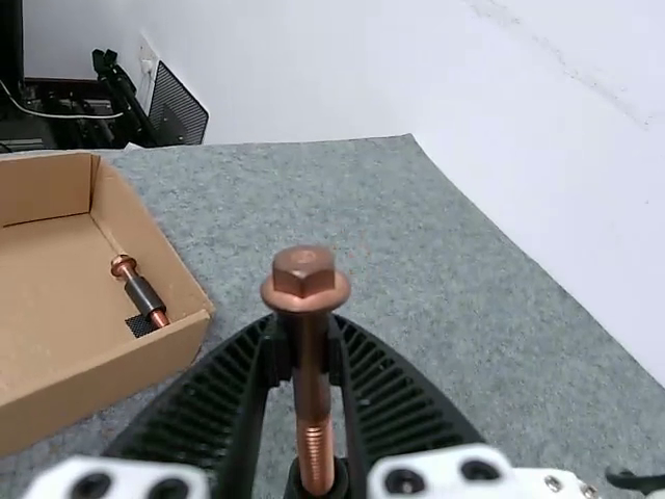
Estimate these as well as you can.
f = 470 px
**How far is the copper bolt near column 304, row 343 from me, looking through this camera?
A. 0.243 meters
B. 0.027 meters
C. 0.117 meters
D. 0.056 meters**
C

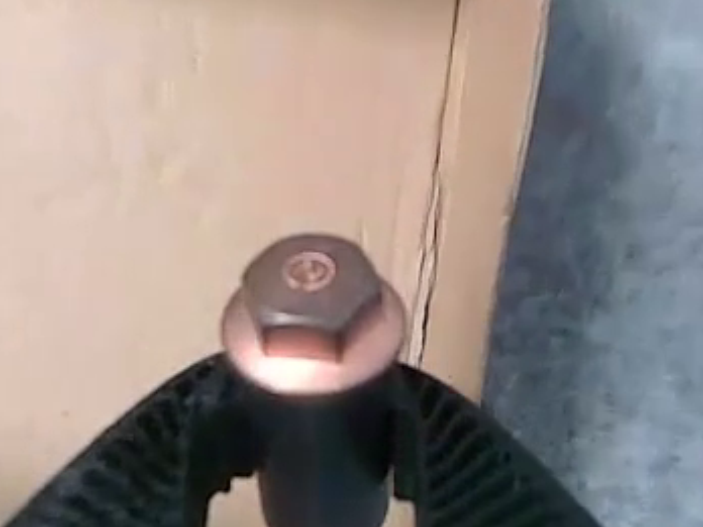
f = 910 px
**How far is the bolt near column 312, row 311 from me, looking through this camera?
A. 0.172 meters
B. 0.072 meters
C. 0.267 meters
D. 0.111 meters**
D

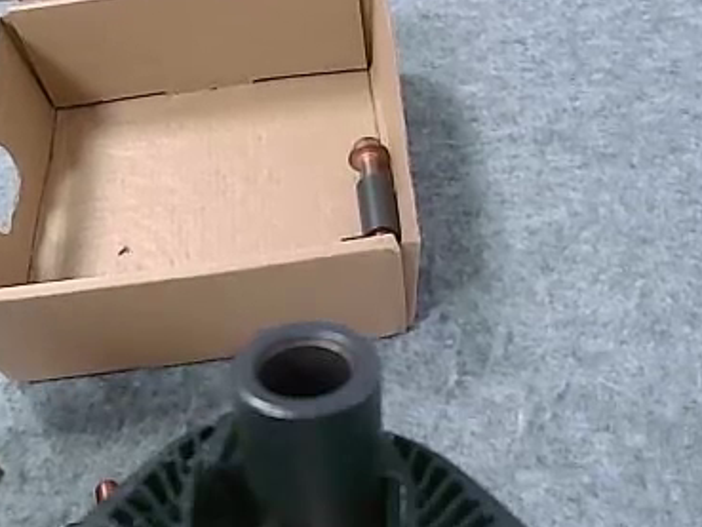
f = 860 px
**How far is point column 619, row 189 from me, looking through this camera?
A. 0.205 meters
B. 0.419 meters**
B

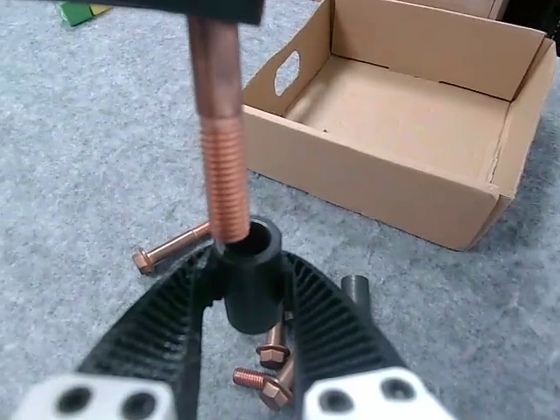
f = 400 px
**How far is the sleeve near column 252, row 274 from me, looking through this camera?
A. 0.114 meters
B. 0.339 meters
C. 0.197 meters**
A

